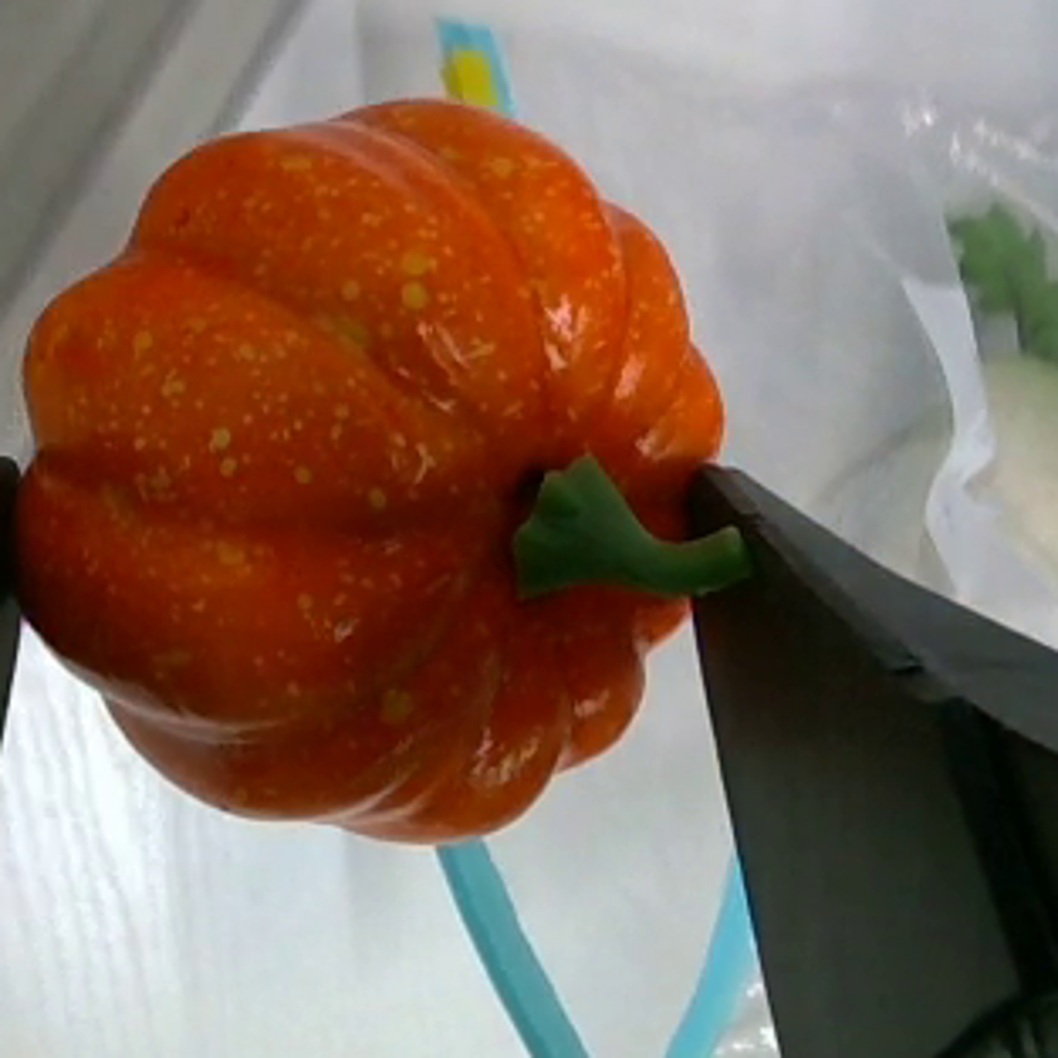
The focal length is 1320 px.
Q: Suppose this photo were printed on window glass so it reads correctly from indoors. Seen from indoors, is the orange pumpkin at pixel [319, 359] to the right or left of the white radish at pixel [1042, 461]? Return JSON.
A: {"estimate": "left"}
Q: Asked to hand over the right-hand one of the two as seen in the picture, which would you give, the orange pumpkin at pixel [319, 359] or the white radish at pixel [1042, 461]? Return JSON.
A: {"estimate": "the white radish"}
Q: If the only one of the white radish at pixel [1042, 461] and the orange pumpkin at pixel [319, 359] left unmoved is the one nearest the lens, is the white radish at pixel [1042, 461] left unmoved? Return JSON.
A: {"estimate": "no"}
